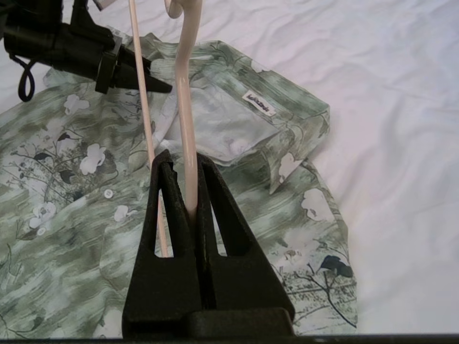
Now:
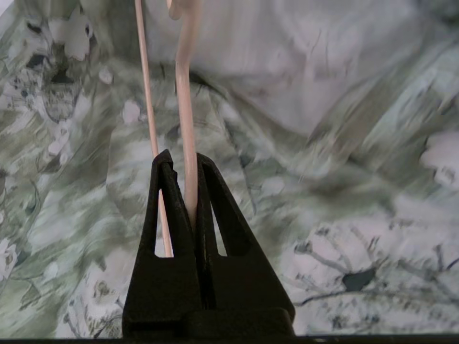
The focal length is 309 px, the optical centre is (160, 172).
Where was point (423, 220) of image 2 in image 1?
[270, 214]
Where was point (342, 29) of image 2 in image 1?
[226, 124]
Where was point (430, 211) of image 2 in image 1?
[273, 209]
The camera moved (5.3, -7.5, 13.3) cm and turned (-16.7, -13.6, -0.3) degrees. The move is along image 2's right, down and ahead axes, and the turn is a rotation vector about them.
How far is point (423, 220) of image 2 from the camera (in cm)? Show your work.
Match in image 1: (270, 214)
Lens distortion: too large to triangulate
Depth ~ 17.0 cm
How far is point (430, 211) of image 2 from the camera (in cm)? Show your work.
Match in image 1: (273, 209)
Lens distortion: too large to triangulate
Depth ~ 17.0 cm
